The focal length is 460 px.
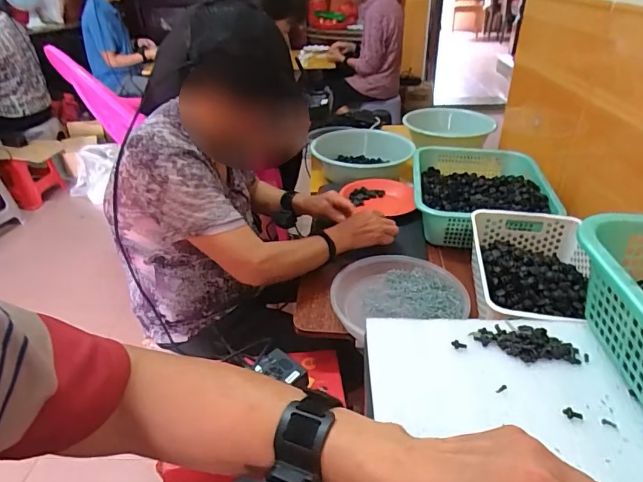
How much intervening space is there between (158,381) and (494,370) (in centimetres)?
29.1

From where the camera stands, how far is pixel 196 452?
0.338 m

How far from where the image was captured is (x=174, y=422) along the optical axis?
1.102 feet

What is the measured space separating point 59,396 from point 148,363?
70mm

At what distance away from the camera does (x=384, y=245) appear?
0.996 metres

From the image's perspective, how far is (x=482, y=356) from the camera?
437 millimetres

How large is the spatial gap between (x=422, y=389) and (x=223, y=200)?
53.7 centimetres

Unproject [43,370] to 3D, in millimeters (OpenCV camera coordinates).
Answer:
(-169, 79, 279)

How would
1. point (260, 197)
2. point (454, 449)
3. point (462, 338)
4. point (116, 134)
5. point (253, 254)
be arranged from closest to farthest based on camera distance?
point (454, 449) < point (462, 338) < point (253, 254) < point (260, 197) < point (116, 134)

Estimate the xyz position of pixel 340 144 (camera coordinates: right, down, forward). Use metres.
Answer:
(0.063, -0.318, 1.508)

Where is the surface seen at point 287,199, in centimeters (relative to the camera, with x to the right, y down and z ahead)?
(-8.7, -10.5, 115.8)

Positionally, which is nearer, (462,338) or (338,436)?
(338,436)

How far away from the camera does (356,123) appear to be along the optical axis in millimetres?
1759

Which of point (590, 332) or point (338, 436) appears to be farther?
point (590, 332)

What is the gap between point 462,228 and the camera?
981 millimetres

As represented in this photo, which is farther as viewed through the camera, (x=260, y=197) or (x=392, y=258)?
(x=260, y=197)

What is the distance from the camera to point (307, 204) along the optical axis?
108.7cm

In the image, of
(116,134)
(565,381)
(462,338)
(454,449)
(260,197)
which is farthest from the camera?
(116,134)

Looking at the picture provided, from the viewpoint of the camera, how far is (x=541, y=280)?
772mm

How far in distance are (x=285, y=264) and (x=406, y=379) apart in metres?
0.427

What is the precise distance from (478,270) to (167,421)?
63.0 centimetres

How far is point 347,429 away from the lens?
1.028ft

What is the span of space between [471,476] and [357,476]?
2.83 inches
